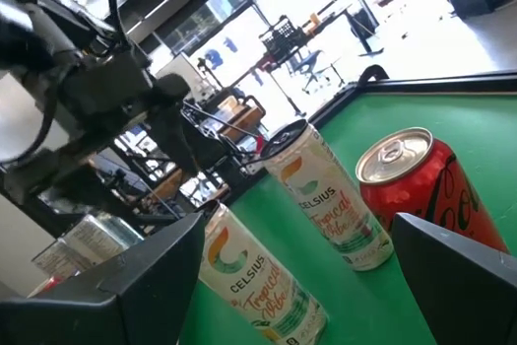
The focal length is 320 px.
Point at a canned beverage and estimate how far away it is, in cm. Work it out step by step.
Position in the image: (243, 274)
Endpoints: (230, 304), (275, 259)
Apparent size = sqrt((275 - 230)^2 + (304 - 259)^2) = 64 px
Physical size ≈ 5.1 cm
Distance from the camera = focal length * physical size / apparent size = 320 * 5.1 / 64 = 25.5 cm
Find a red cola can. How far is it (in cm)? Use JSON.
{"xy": [414, 181], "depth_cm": 19.1}
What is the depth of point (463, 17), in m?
2.992
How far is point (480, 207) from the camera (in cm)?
20.3
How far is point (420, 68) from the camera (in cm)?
270.8
